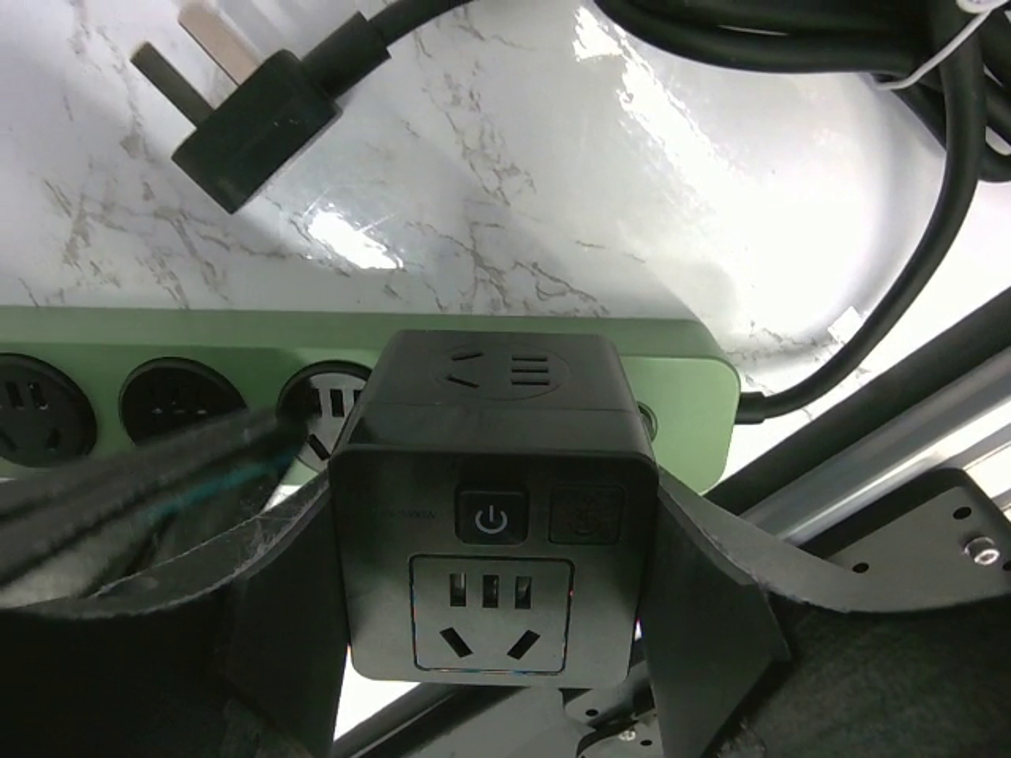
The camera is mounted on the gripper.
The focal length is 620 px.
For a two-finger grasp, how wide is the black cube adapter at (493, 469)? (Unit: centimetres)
About 5.7 cm.
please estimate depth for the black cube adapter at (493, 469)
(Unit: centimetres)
About 10.8 cm.
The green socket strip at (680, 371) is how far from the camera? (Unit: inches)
About 6.6 in.
